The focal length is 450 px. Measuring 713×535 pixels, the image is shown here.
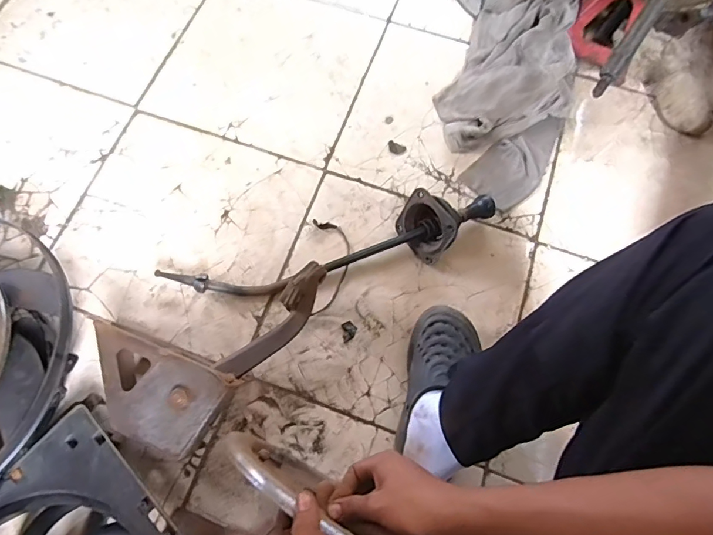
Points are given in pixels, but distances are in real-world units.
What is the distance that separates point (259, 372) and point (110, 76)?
2.134 ft

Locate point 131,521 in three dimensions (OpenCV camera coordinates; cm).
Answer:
(-29.4, 33.1, 55.4)

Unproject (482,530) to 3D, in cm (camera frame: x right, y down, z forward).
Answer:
(10.3, 21.8, 38.1)

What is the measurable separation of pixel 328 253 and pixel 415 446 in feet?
1.131

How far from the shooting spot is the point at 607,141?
915 millimetres

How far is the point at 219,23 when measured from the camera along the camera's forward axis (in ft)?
3.023

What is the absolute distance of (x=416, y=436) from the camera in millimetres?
617

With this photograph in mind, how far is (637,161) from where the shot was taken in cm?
90.1

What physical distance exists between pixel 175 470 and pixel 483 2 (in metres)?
1.061

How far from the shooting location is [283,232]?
2.595 feet

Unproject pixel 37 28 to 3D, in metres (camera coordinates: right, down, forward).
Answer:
(-0.644, -0.482, 0.854)

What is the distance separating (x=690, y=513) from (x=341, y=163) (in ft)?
2.257

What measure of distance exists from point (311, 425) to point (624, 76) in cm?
91.0

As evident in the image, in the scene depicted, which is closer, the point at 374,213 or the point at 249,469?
the point at 249,469

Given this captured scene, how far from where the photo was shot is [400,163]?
0.872 metres

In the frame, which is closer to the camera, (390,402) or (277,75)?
(390,402)

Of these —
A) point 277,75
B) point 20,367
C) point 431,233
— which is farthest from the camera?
point 277,75

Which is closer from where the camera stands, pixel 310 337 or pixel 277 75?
pixel 310 337

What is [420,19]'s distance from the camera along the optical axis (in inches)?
38.86

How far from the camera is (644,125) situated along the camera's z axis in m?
0.936

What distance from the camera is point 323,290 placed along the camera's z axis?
775mm

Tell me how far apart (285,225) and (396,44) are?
47.1 centimetres

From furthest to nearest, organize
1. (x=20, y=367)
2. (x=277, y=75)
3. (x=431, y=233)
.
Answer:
(x=277, y=75) > (x=431, y=233) > (x=20, y=367)
